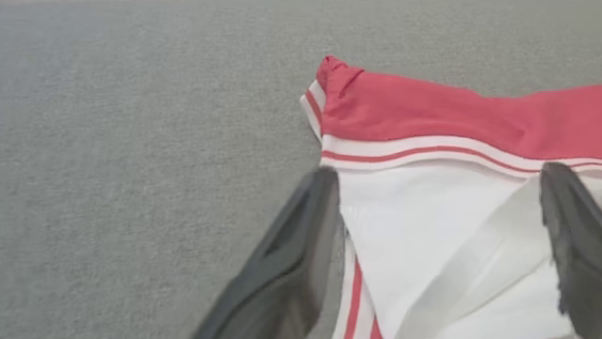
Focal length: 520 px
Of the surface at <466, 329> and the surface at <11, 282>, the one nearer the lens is the surface at <466, 329>.
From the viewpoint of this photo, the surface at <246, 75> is 0.33 meters away.
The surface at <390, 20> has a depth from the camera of 0.40 meters.
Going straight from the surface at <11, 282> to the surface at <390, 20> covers 0.29 meters.
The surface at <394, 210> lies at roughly 0.23 meters from the camera.
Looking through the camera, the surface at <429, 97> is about 0.26 meters away.
